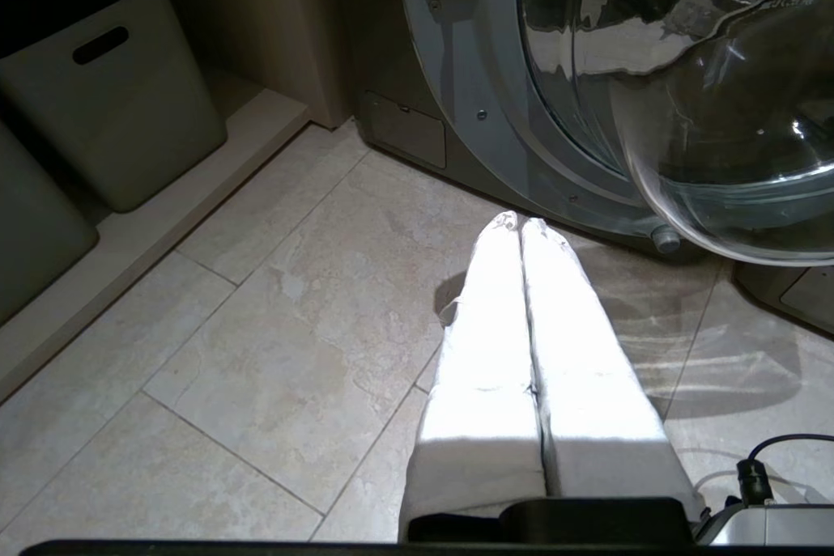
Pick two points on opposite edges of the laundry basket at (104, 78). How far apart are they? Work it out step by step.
Actual size ≈ 23.4 cm
Edge pixels: (28, 118), (184, 38)
Apparent size = √((184 - 28)² + (118 - 38)²) = 175 px
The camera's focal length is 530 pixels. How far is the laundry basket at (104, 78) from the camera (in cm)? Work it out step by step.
Depth = focal length × actual size / apparent size = 530 × 23.4 / 175 = 70.9 cm
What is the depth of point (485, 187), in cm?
92.1
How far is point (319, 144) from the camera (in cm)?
102.4
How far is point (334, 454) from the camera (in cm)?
71.8
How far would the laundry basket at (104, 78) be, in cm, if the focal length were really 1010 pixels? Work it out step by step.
Depth = focal length × actual size / apparent size = 1010 × 23.4 / 175 = 135.1 cm
